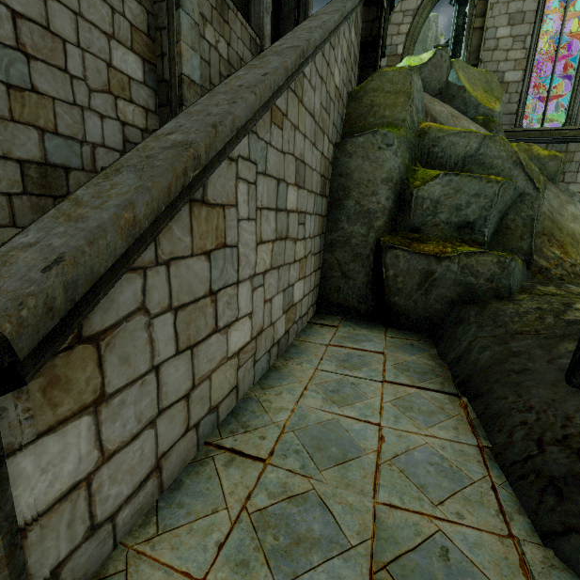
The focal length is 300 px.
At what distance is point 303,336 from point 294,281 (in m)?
0.98

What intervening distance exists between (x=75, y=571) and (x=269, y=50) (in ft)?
15.4

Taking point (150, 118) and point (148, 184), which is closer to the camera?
point (148, 184)

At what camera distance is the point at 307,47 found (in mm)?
3514

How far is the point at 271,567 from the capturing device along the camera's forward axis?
1.60 meters

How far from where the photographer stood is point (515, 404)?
105 inches

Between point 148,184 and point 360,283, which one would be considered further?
point 360,283

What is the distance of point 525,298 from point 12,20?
703cm

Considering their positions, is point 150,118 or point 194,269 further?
point 150,118

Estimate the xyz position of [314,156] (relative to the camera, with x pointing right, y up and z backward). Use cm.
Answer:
(37, 204, -456)

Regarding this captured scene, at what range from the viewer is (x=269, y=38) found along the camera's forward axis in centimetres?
757

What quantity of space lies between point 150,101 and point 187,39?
3.68 ft

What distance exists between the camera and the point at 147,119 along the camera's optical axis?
4444 millimetres

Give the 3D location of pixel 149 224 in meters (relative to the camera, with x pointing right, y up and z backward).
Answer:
(-0.72, 0.34, -1.55)

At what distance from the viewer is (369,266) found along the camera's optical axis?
225 inches

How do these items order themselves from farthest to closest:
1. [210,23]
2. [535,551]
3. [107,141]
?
1. [210,23]
2. [107,141]
3. [535,551]

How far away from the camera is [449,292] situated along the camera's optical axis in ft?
16.0

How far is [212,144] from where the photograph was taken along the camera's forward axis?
6.47 ft

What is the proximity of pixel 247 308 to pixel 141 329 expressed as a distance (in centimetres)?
131

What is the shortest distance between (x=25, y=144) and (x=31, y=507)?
339 centimetres

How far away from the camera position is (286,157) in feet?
11.4

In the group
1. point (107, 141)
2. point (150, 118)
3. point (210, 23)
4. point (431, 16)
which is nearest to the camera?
point (107, 141)

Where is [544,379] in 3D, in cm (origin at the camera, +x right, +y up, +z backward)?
(241, -84, -283)
